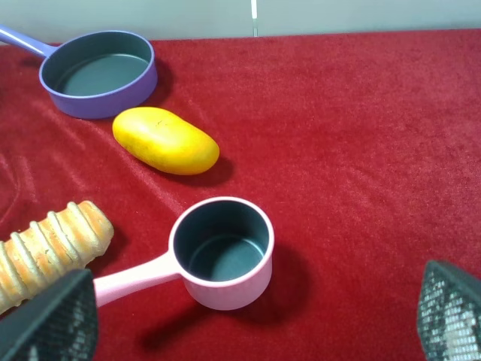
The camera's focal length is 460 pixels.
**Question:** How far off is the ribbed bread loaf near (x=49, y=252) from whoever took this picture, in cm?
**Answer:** around 40.4 cm

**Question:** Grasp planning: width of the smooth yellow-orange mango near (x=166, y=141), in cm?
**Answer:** around 6.0 cm

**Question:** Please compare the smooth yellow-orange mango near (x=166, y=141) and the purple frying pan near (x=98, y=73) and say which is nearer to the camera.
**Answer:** the smooth yellow-orange mango

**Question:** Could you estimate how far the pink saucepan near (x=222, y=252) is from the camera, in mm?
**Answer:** around 431 mm

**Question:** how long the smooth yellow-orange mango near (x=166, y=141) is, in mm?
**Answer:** around 114 mm

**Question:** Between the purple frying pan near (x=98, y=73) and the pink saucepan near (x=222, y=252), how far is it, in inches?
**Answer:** around 13.1 in

